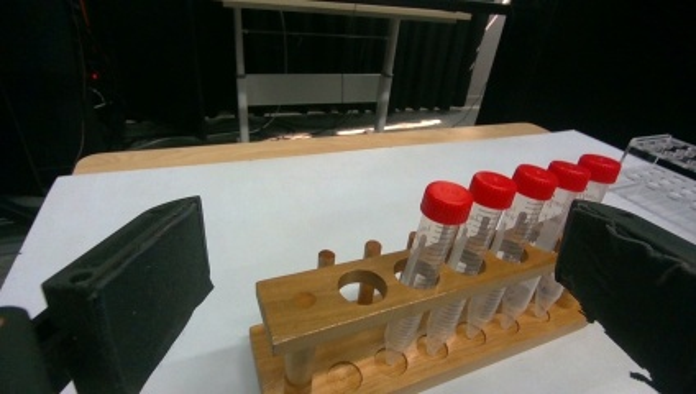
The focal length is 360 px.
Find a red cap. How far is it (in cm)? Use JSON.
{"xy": [448, 201], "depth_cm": 14.0}
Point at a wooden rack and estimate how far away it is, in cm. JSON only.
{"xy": [317, 340], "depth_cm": 14.5}
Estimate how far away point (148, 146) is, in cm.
174.7
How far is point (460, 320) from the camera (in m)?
0.24
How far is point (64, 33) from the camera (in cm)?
109.5
